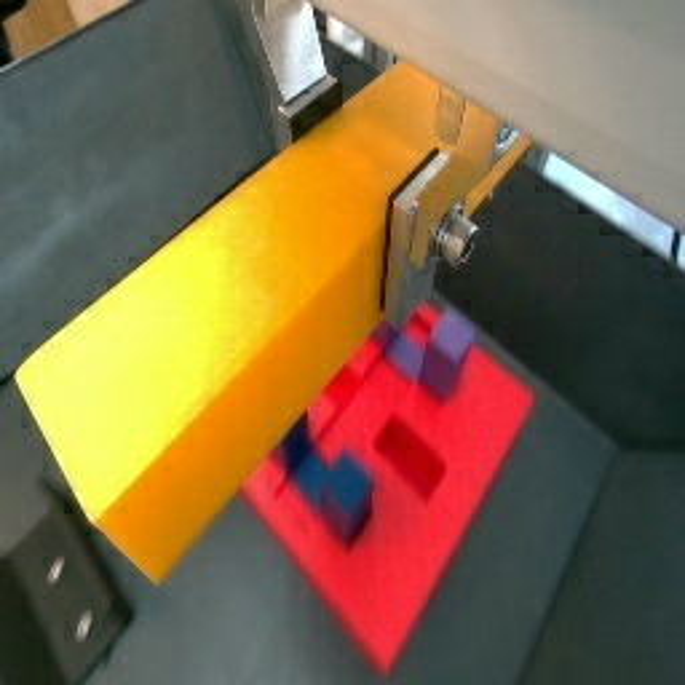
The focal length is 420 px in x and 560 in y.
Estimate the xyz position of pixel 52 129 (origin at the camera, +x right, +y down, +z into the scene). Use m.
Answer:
(-0.329, -0.186, 0.482)

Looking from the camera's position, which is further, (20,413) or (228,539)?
(20,413)

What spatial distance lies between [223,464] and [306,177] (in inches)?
2.87

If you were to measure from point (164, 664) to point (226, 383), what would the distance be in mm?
341

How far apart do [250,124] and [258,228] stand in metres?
0.540

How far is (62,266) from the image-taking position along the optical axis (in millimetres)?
495

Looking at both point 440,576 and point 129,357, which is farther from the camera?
point 440,576

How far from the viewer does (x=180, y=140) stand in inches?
22.13

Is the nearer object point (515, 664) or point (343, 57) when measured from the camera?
point (515, 664)

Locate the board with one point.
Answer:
(450,477)

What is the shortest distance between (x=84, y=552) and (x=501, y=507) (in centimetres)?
37.9

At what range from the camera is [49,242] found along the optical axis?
0.486 m

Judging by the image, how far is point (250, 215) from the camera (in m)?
0.130

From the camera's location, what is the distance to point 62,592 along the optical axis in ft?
1.221

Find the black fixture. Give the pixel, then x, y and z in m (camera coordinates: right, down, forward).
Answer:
(54,603), at (-0.250, 0.175, 0.369)

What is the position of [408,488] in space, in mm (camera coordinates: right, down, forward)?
(63, 95, 362)

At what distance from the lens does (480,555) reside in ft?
1.281

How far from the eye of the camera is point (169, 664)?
1.157 ft

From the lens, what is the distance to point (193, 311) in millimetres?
113
